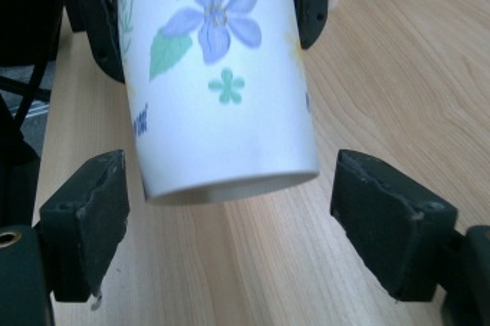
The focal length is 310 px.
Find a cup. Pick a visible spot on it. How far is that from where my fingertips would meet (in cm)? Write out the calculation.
Where the fingertips would meet: pixel (229, 171), depth ≈ 11.2 cm
Cup: pixel (210, 43), depth ≈ 8.5 cm
Ahead = object depth − fingertip depth = 8.5 − 11.2 = -2.7 cm
Right of the fingertips ≈ -0.7 cm
Down from the fingertips ≈ -3.6 cm
Distance = √(ahead² + right² + down²) = √((-2.7)² + (-0.7)² + (-3.6)²) = 4.6 cm
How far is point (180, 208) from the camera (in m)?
0.21
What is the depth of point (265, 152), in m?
0.08
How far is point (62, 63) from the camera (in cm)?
32.9
